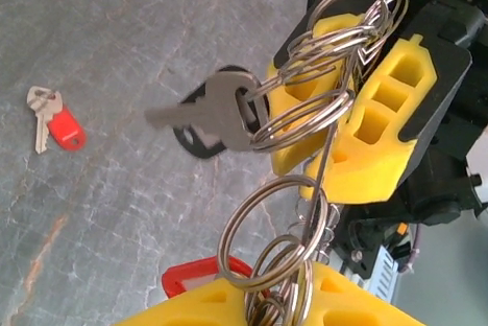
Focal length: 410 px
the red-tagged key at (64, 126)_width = 2.0 cm
